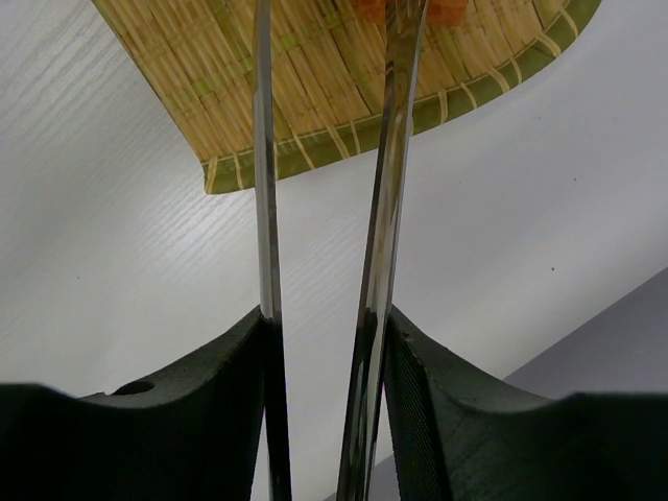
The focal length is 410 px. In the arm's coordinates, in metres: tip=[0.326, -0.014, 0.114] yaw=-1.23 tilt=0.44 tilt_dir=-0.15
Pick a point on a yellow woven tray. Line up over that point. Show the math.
Yellow woven tray: pixel (191, 46)
Going straight down, the gripper lands at: (288, 209)
Error right in the picture ≈ -0.040 m
Error up in the picture ≈ 0.084 m
Picture right, in the arm's axes = (cos(yaw), sin(yaw)) = (cos(-1.23), sin(-1.23)) = (0.334, -0.942)
Picture up, in the arm's axes = (-sin(yaw), cos(yaw)) = (0.942, 0.334)
Move = error right × picture right + error up × picture up = -0.040 × (0.334, -0.942) + 0.084 × (0.942, 0.334) = (0.066, 0.066) m
New position = tip + move = (0.326, -0.014) + (0.066, 0.066) = (0.392, 0.052) m
Length of the move = √(0.066² + 0.066²) = 0.093 m
Already lined up (within 0.02 m)? 0.093 ≥ 0.02, so no
